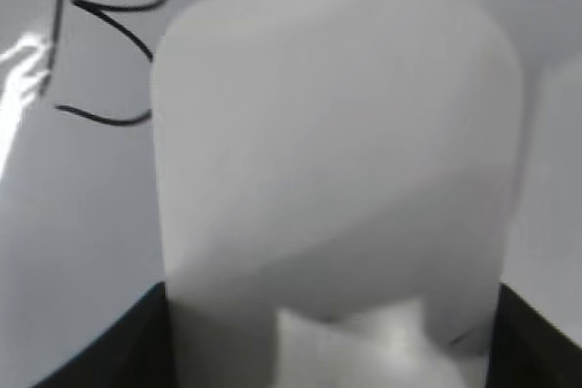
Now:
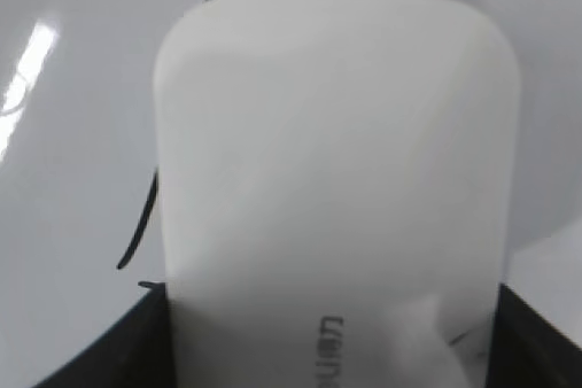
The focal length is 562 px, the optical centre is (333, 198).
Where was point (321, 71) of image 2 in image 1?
out of view
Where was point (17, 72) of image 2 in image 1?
out of view
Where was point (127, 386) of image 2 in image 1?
on the gripper
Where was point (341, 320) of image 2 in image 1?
moved
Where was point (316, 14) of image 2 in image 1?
out of view
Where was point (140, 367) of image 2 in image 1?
on the gripper
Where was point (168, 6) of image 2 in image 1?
out of view
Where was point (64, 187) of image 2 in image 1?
out of view
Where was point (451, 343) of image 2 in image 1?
moved
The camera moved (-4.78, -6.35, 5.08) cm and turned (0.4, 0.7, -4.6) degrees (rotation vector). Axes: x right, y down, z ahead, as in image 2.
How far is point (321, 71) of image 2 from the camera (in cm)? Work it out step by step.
Same point in image 1: out of view, so can't triangulate
Estimated depth ≈ 9.3 cm
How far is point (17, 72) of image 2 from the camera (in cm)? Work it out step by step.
Same point in image 1: out of view, so can't triangulate
Estimated depth ≈ 15.4 cm
